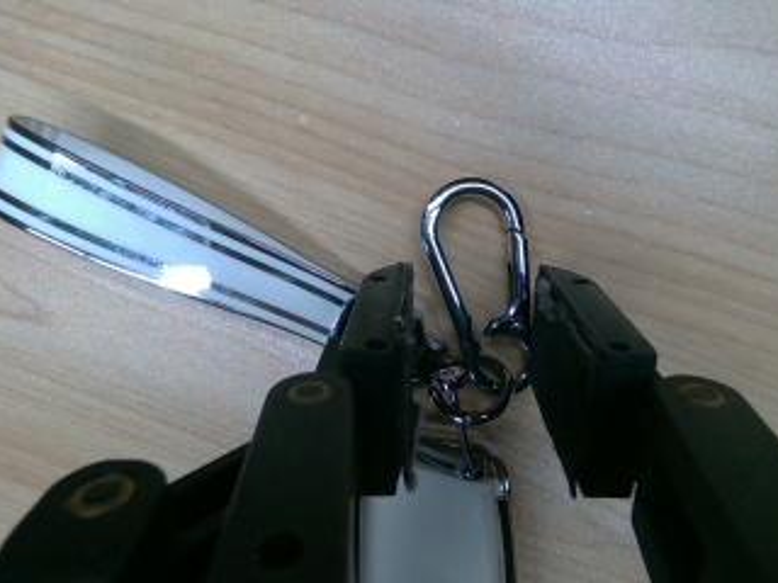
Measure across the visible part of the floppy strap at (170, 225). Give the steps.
True size ≈ 1.9 cm
Edge pixels: (146, 279), (187, 191)
Size in pixels = √((187 − 146)² + (279 − 191)²) = 97 px
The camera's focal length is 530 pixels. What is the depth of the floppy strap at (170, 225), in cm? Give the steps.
Depth = focal length × true size / size in pixels = 530 × 1.9 / 97 = 10.4 cm
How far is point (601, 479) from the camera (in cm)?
7.7
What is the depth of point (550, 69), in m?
0.108
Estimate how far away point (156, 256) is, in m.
0.099
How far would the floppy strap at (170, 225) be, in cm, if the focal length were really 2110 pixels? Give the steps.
Depth = focal length × true size / size in pixels = 2110 × 1.9 / 97 = 41.3 cm
